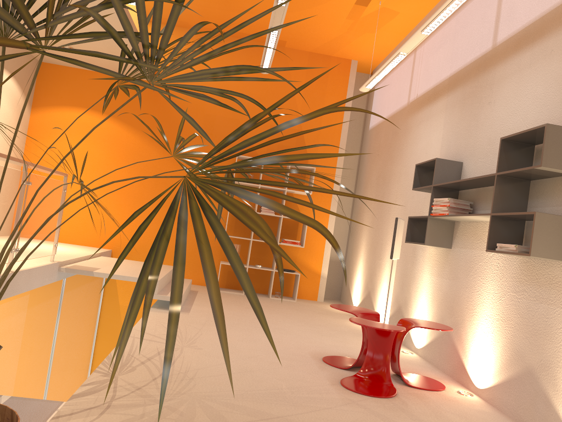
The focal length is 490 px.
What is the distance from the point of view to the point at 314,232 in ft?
24.9

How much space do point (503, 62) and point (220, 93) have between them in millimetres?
2922

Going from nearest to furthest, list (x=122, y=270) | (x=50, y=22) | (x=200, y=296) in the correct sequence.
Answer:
(x=50, y=22), (x=122, y=270), (x=200, y=296)

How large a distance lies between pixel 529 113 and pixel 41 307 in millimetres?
4631

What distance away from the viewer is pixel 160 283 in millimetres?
5224

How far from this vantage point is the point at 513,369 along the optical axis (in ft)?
10.6

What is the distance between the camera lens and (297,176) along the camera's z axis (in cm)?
759

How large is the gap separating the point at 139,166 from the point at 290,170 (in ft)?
20.7

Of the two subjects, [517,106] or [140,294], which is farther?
[517,106]

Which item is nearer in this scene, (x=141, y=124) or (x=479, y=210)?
(x=479, y=210)

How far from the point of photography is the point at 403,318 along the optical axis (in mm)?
3874

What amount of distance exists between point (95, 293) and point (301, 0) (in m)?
4.78

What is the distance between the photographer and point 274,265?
713 centimetres

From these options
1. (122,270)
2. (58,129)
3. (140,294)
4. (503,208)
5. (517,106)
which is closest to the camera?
(140,294)

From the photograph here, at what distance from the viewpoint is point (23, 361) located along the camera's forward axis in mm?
4505

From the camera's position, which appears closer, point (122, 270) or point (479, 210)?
point (479, 210)

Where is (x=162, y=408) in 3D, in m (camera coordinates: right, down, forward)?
(-0.61, 1.01, 2.50)

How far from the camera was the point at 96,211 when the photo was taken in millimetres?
7238

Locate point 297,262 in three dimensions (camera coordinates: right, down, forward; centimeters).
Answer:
(26, 80, 756)

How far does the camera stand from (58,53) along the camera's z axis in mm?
6670

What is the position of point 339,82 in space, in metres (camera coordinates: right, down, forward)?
(0.93, -2.03, 7.71)

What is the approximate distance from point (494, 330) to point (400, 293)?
189 centimetres

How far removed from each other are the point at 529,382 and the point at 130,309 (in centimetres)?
279
